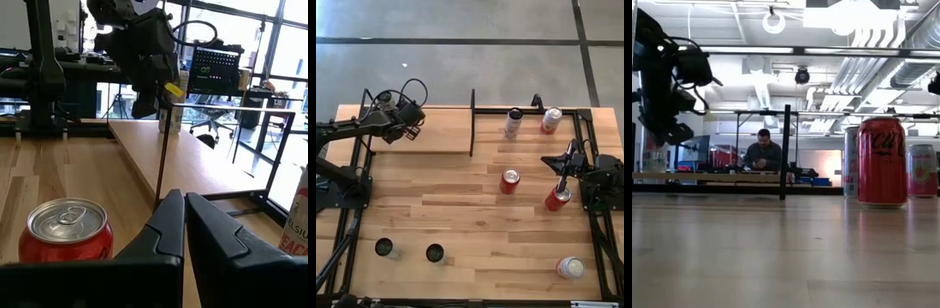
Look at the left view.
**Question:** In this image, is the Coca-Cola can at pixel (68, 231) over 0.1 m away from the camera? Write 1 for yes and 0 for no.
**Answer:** 1

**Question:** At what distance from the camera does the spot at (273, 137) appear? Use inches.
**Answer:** 148.4 in

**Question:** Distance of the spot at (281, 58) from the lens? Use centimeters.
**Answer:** 408.8 cm

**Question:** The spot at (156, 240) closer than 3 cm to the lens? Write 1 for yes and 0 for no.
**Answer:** 0

